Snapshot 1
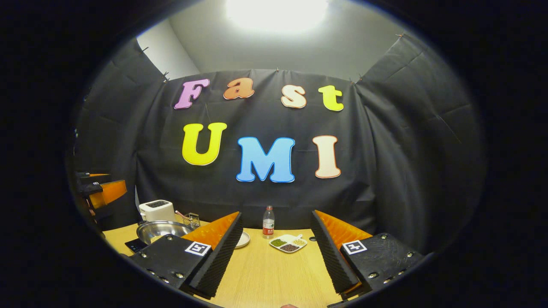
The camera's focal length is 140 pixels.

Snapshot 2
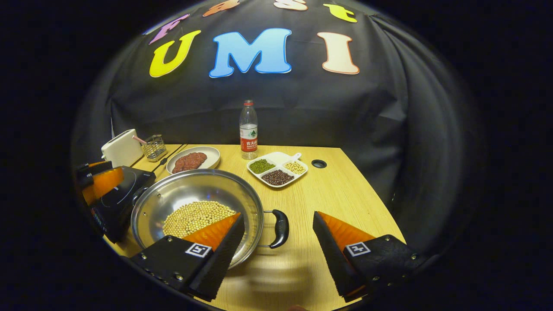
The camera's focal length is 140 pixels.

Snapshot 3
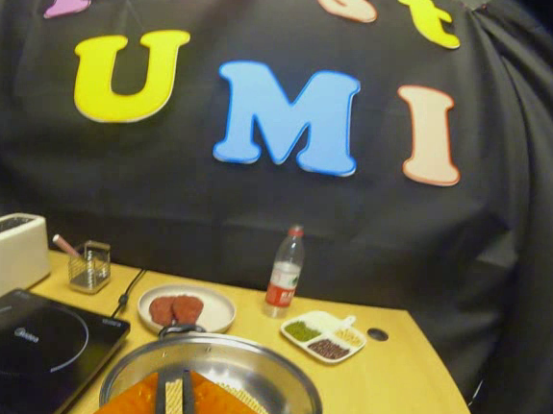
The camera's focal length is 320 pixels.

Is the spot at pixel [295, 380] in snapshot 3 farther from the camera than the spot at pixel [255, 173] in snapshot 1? No.
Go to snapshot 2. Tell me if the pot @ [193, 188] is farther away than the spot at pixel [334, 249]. Yes.
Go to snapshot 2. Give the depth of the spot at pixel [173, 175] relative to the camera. 0.268 metres.
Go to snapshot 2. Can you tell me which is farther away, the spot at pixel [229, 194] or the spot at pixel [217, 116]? The spot at pixel [217, 116].
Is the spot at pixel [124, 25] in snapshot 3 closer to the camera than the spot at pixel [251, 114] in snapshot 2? No.
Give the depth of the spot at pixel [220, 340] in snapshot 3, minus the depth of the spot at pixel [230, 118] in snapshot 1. -0.438 metres.
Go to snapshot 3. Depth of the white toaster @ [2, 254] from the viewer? 0.421 metres.
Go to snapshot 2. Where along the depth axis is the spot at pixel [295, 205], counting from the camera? 0.304 metres.
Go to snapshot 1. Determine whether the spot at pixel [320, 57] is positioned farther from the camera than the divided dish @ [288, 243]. Yes.
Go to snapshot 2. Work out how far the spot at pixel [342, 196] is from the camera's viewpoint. 0.323 metres.
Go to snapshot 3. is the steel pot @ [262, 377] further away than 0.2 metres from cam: Yes.
